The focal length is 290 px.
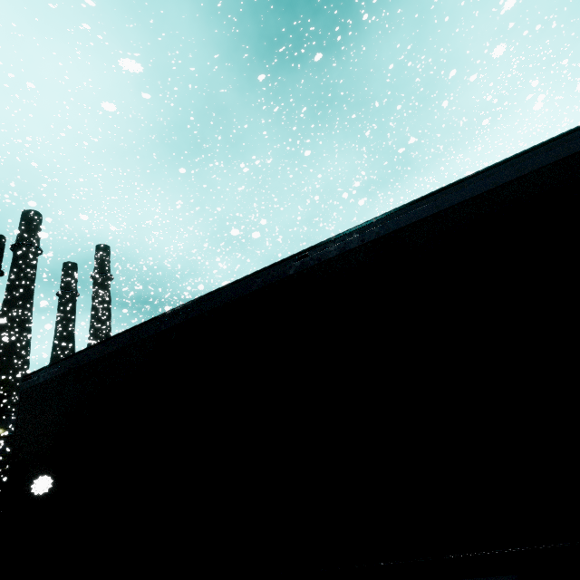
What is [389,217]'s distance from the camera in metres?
2.98

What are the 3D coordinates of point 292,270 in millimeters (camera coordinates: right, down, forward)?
(25, -215, 3193)

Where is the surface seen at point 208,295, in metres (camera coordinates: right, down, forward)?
(-1.01, 0.07, 3.63)

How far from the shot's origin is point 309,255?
3.22 m

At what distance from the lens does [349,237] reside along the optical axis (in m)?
3.09

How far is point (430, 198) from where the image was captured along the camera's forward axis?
2.86m

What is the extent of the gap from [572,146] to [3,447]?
62190 millimetres

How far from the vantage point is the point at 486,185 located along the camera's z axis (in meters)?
2.64

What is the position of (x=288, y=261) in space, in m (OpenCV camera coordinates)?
(-0.02, -0.33, 3.31)

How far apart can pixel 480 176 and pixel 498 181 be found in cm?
18

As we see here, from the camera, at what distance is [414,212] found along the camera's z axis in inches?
111

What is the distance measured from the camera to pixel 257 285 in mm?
3318

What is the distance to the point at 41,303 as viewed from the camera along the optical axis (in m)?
7.78

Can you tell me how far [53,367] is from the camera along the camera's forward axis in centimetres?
443
